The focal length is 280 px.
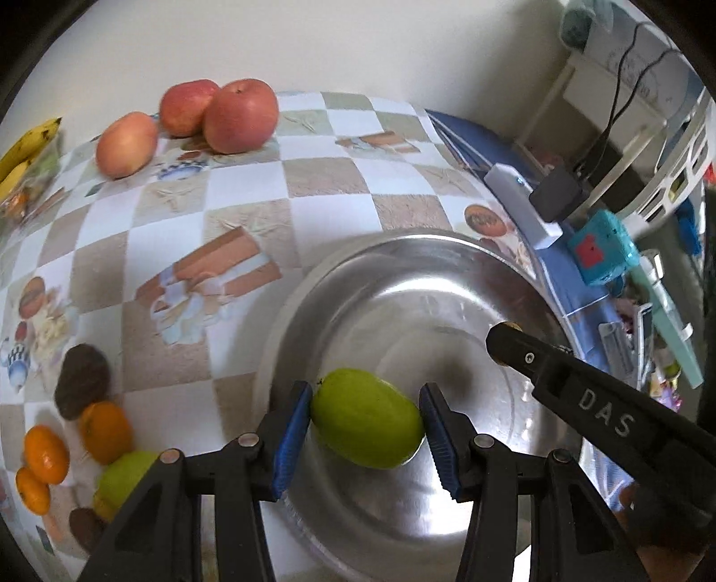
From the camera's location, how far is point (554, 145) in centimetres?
42.2

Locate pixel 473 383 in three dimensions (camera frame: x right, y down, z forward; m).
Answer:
(0.077, 0.048, 0.177)

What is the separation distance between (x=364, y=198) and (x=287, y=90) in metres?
0.258

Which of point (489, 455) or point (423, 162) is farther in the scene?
point (423, 162)

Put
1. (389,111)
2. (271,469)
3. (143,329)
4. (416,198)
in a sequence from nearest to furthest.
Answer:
(271,469) → (143,329) → (416,198) → (389,111)

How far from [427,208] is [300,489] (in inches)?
8.94

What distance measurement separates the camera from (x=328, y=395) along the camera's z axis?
4.10 inches

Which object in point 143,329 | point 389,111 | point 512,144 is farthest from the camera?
point 512,144

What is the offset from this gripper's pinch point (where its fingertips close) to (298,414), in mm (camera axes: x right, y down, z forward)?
(-23, 2, -35)

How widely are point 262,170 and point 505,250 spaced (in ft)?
0.770

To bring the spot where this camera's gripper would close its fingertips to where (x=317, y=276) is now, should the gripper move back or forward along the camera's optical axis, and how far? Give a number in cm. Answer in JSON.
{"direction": "forward", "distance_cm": 1.9}

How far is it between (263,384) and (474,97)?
54.6 cm

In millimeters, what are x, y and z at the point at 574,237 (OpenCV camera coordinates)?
(293, -107, 287)

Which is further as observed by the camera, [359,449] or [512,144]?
[512,144]

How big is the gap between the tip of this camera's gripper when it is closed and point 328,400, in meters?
0.030

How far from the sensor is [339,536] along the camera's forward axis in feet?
0.345

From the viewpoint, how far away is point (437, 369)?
175mm

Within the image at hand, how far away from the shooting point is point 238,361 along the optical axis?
0.480 feet

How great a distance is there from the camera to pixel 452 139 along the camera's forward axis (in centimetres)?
32.8

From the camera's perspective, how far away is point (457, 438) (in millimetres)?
79

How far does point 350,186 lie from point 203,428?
0.206 metres

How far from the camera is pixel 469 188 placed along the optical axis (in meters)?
0.258

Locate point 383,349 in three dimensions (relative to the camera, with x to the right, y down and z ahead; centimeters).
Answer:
(1.3, 2.2, 17.1)

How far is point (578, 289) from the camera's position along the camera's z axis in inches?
10.09

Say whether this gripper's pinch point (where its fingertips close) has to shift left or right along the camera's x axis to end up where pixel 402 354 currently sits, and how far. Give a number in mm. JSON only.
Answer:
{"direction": "right", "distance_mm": 25}

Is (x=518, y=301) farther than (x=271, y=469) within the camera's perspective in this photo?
Yes

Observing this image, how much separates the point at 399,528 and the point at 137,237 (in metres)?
0.270
